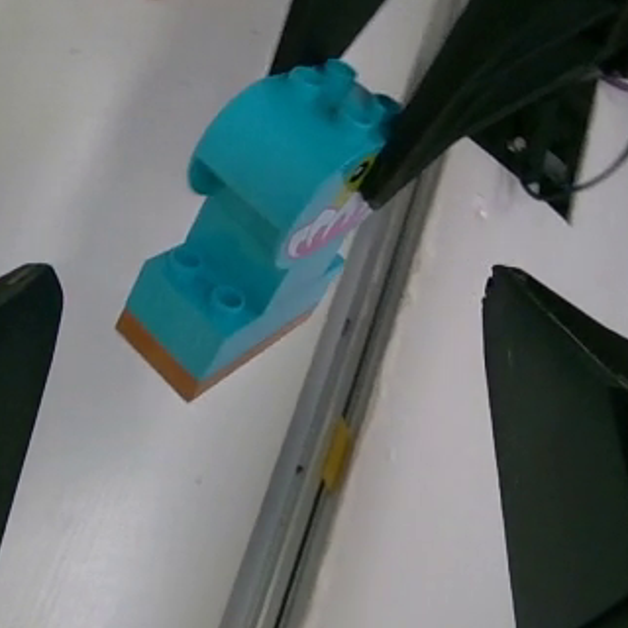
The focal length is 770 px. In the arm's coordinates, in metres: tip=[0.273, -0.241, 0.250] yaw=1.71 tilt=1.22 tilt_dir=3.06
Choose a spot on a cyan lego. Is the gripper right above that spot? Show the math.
Cyan lego: at (283, 157)
Spot straight below the gripper: (104, 330)
Gap right in the picture ≈ 0.018 m
Gap up in the picture ≈ 0.036 m
Picture right, in the arm's axes = (cos(yaw), sin(yaw)) = (cos(1.71), sin(1.71)) = (-0.139, 0.990)
Picture up, in the arm's axes = (-sin(yaw), cos(yaw)) = (-0.990, -0.139)
Move = gap right × picture right + gap up × picture up = 0.018 × (-0.139, 0.990) + 0.036 × (-0.990, -0.139) = (-0.038, 0.013) m
Target = tip + move = (0.273, -0.241) + (-0.038, 0.013) = (0.235, -0.228) m
Length of the move = √((-0.038)² + 0.013²) = 0.040 m
Lined up (within 0.02 m)? 0.040 ≥ 0.02, so no
